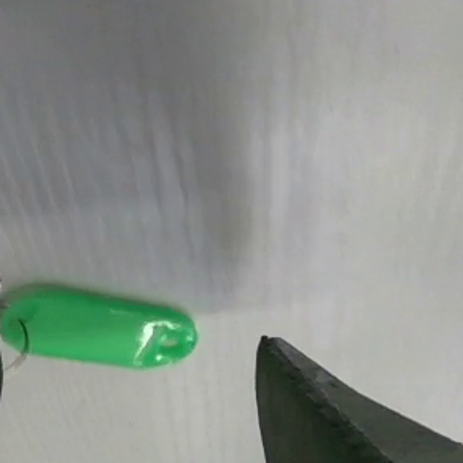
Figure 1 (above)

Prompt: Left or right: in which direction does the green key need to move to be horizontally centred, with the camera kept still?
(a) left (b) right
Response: b

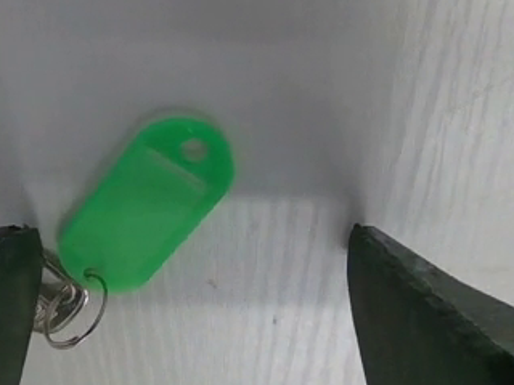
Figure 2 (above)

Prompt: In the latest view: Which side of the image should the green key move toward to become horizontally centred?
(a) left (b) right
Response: b

